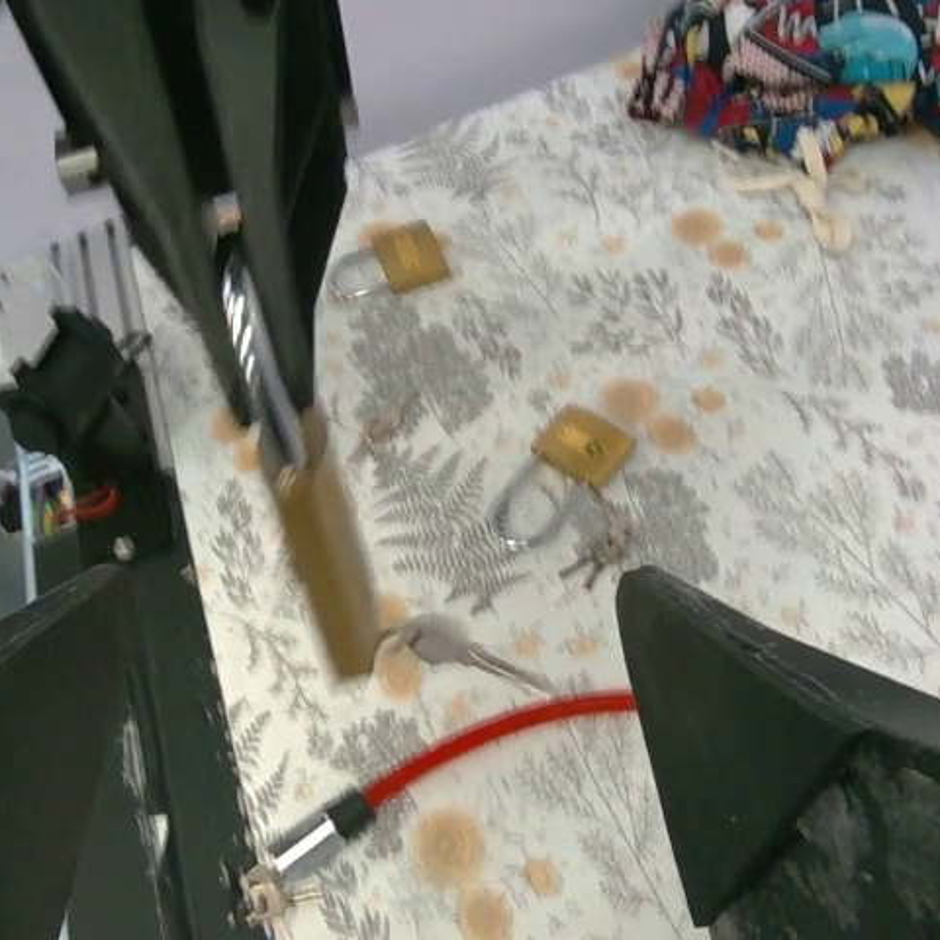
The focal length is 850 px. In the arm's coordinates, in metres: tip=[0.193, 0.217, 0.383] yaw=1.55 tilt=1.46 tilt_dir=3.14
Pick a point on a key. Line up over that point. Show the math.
Key: at (433, 637)
Spot straight below the gripper: (533, 890)
Gap right in the picture ≈ -0.048 m
Gap up in the picture ≈ 0.150 m
Picture right, in the arm's axes = (cos(yaw), sin(yaw)) = (cos(1.55), sin(1.55)) = (0.021, 1.000)
Picture up, in the arm's axes = (-sin(yaw), cos(yaw)) = (-1.000, 0.021)
Move = gap right × picture right + gap up × picture up = -0.048 × (0.021, 1.000) + 0.150 × (-1.000, 0.021) = (-0.151, -0.045) m
Target = tip + move = (0.193, 0.217) + (-0.151, -0.045) = (0.042, 0.172) m
Distance to move = √((-0.151)² + (-0.045)²) = 0.158 m
Lined up to begin with (within 0.02 m)? 0.158 ≥ 0.02, so no
